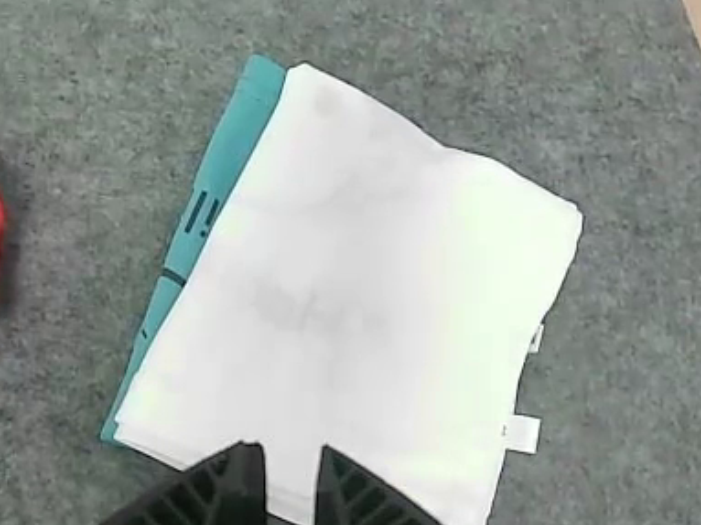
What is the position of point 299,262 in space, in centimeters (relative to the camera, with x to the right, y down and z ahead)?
(-2.0, 0.0, 31.8)

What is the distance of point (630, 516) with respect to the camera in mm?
369

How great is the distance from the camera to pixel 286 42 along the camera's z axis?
1.285ft

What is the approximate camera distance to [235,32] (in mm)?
385

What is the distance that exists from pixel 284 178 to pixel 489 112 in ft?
0.449

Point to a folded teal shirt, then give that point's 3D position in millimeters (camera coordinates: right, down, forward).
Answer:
(200, 205), at (-60, -22, 328)

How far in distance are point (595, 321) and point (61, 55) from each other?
0.880 feet

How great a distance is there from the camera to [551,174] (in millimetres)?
415

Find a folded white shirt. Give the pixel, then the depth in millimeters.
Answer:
(361, 313), 319 millimeters

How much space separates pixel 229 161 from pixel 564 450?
0.639ft

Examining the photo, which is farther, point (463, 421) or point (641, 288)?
point (641, 288)

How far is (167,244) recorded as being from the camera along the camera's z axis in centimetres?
34.1

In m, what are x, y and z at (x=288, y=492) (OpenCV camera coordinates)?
(-0.022, 0.083, 0.290)

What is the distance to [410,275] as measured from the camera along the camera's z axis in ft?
1.072

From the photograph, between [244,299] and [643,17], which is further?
[643,17]

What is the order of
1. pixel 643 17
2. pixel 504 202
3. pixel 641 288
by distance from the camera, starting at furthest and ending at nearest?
pixel 643 17 → pixel 641 288 → pixel 504 202

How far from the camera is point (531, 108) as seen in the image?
424 millimetres

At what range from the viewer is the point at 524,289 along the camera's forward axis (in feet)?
1.084

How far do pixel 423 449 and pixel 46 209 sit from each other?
0.177 meters
